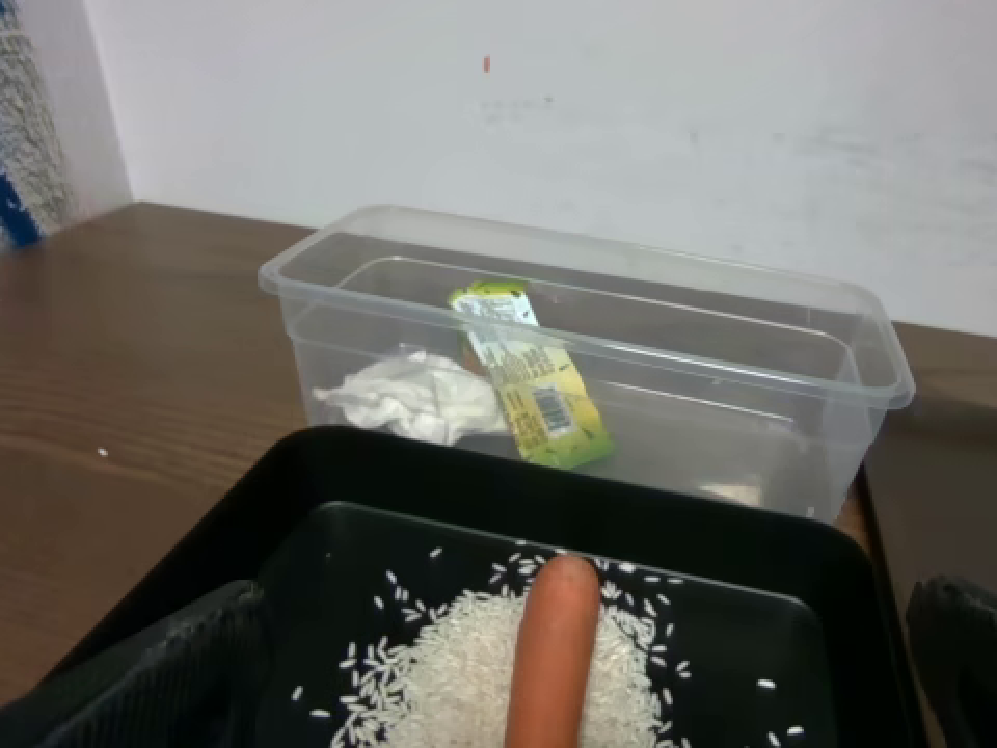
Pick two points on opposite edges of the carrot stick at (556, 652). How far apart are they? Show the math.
Actual span ≈ 2.9 cm
Edges: (515, 646), (591, 658)
Span in the image = √((591 − 515)² + (658 − 646)²) = 77 px
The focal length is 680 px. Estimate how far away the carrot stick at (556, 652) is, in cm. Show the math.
Depth = focal length × actual span ÷ span in the image = 680 × 2.9 ÷ 77 = 25.6 cm
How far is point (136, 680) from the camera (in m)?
0.068
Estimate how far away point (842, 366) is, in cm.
40.2
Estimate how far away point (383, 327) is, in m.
0.328
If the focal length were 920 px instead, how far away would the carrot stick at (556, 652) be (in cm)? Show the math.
Depth = focal length × actual span ÷ span in the image = 920 × 2.9 ÷ 77 = 34.6 cm
